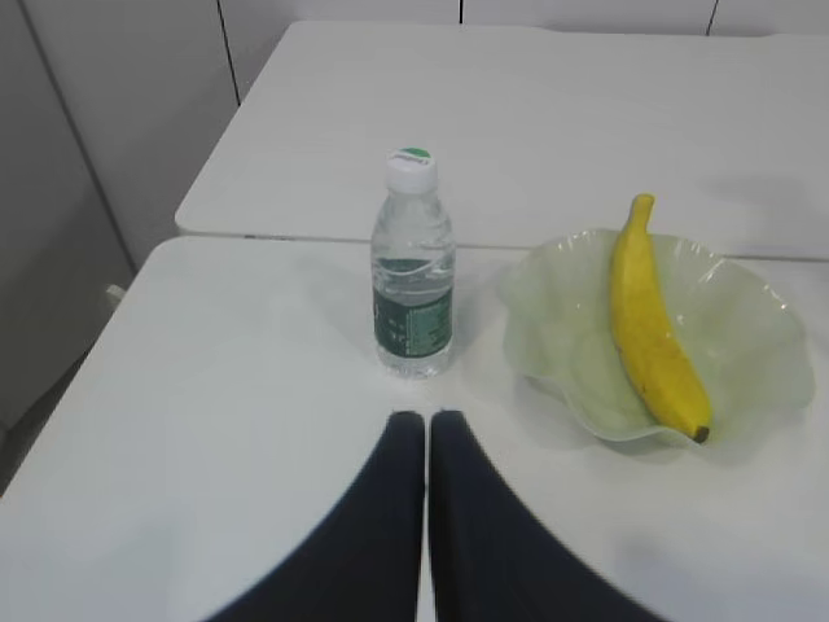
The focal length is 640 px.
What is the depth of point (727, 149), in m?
0.75
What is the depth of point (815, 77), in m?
0.90
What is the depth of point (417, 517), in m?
0.09
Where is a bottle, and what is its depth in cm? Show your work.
Pixel: (415, 277)
Opposite edges: (371, 261), (454, 261)
Span in pixels = 454 − 371 = 83 px
Actual span ≈ 5.5 cm
Depth = focal length × actual span / span in pixels = 640 × 5.5 / 83 = 42.4 cm
